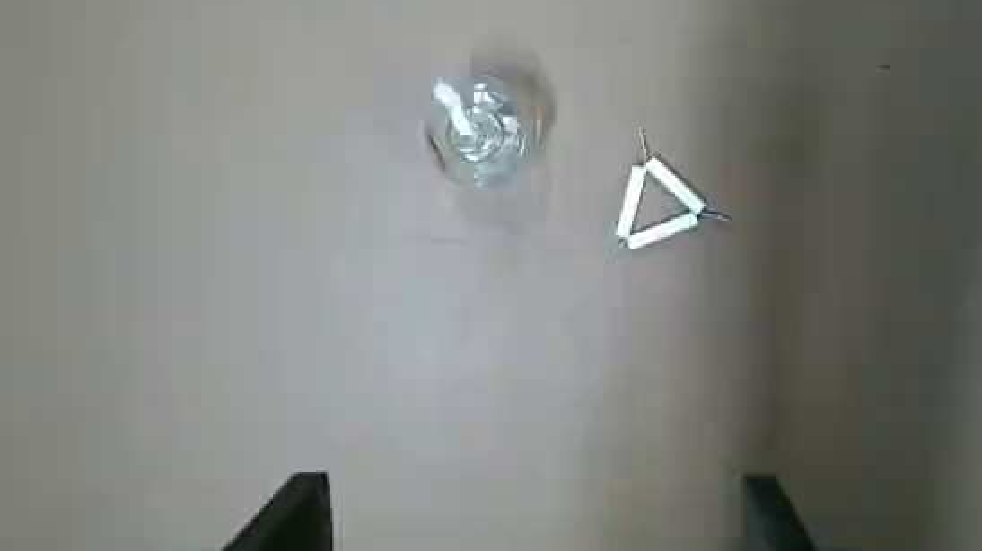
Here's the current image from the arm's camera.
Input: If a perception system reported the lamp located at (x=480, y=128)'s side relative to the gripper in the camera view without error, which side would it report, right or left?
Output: left
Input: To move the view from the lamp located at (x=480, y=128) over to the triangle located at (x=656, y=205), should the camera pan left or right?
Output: right
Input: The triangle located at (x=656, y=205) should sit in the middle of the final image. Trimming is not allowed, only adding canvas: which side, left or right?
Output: right
